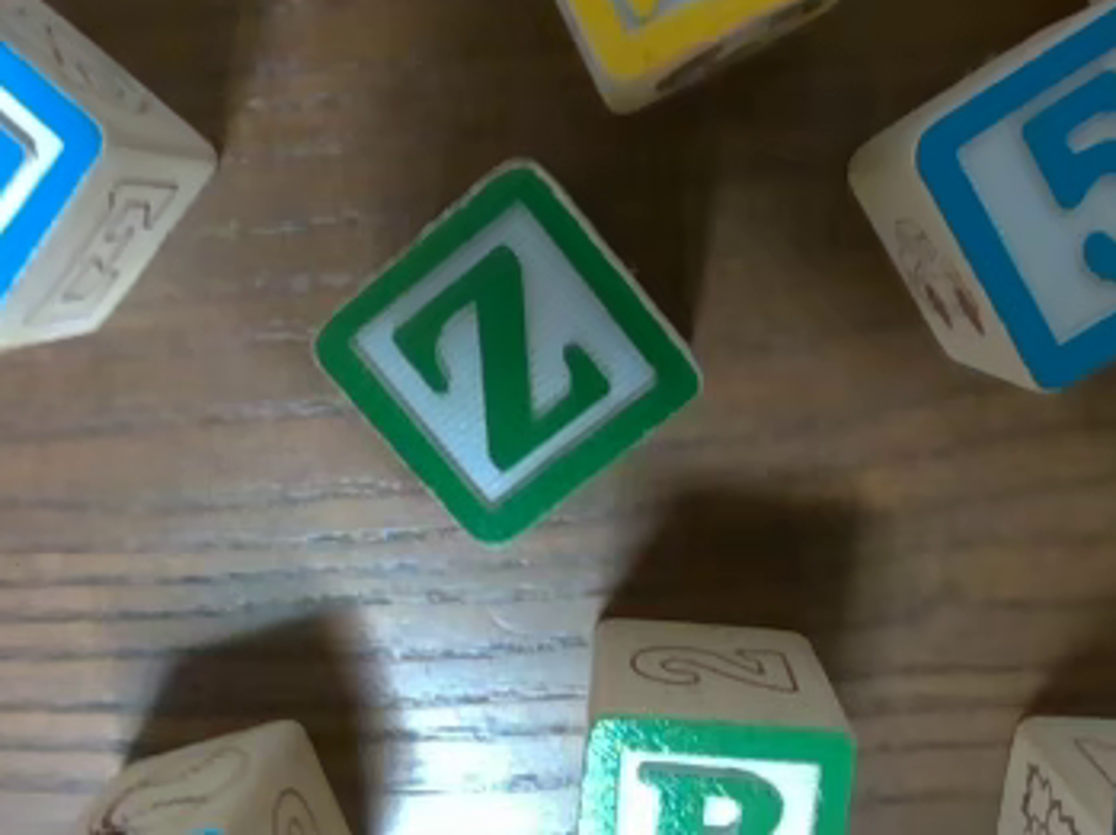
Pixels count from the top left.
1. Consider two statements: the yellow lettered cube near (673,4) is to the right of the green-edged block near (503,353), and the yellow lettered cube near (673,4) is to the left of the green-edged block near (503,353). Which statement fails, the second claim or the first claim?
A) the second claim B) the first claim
A
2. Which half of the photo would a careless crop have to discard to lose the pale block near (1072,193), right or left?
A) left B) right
B
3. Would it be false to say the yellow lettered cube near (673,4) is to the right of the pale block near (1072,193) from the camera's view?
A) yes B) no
A
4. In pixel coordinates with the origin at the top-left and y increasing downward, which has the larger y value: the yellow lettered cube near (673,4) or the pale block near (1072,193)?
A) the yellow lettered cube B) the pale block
B
